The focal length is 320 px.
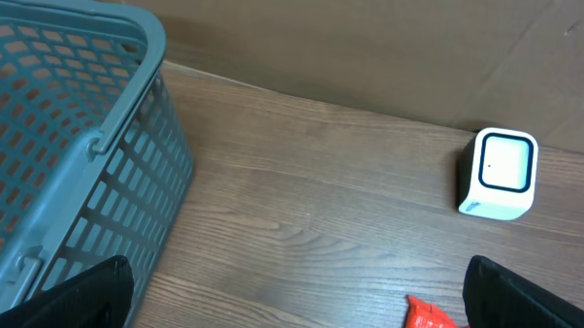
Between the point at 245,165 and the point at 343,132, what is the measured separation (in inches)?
7.56

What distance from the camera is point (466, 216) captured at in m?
0.514

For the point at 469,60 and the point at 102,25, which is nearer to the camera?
the point at 102,25

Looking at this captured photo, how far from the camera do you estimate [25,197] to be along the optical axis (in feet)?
1.668

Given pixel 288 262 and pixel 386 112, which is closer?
pixel 288 262

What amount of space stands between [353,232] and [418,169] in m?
0.166

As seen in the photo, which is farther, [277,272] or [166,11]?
[166,11]

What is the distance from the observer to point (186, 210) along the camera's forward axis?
1.751 feet

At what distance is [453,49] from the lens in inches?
17.67

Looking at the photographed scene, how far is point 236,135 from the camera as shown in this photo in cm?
59.5

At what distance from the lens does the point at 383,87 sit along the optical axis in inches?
22.08

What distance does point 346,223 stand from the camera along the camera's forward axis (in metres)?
0.516

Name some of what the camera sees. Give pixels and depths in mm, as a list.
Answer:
- teal plastic basket (60, 131): 544 mm
- scanner (499, 174): 465 mm

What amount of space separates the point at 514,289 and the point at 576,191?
0.630 meters

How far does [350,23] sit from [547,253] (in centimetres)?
46.8

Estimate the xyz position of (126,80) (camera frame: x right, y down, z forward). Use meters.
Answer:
(-0.240, -0.122, 0.454)

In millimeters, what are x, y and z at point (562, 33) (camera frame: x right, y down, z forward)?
(334, -162, 383)

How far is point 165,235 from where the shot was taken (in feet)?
1.607
